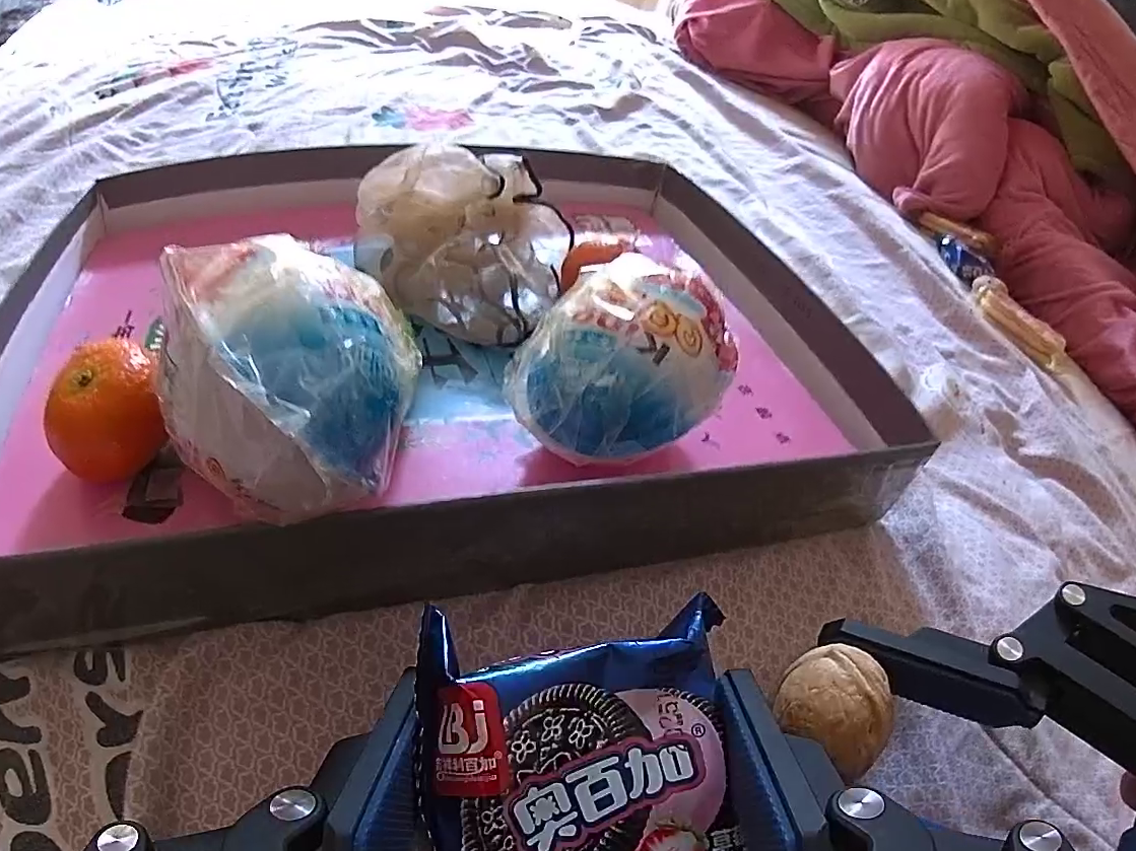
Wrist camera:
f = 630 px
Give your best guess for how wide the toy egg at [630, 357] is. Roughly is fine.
It's about 48 mm across.

